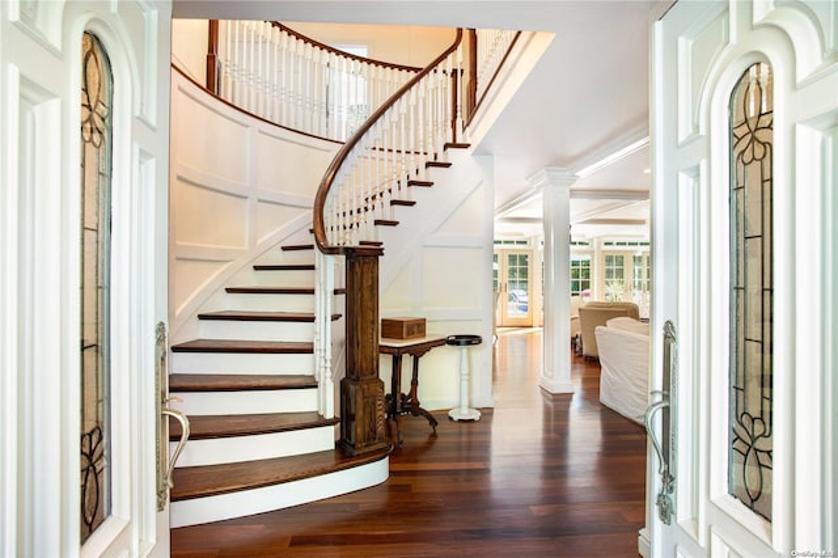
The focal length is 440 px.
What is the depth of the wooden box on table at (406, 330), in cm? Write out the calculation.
Endpoints: (381, 328), (426, 328)
Physical size ≈ 35.2 cm
Size in the image = 426 − 381 = 45 px
Distance = focal length × physical size / size in the image = 440 × 35.2 / 45 = 344.2 cm
